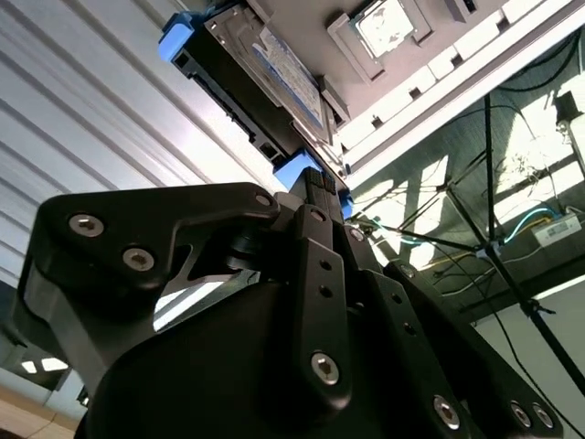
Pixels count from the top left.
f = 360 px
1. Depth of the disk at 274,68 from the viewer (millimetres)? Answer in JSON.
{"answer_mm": 196}
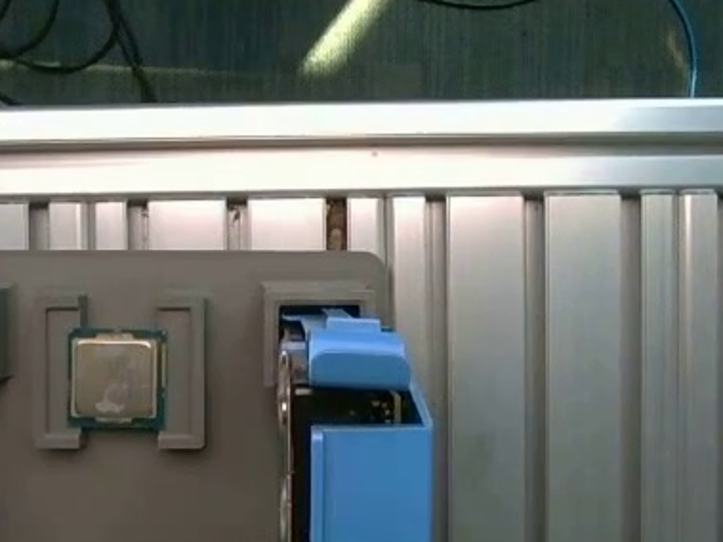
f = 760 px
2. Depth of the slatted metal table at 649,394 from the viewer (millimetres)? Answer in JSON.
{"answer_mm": 313}
